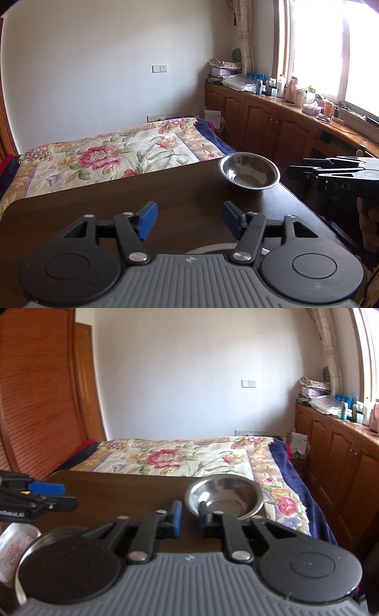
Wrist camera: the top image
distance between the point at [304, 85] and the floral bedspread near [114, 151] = 1551mm
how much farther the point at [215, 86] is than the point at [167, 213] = 1556mm
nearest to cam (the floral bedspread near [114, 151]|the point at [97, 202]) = The point at [97, 202]
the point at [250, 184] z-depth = 363mm
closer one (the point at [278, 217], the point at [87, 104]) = The point at [278, 217]
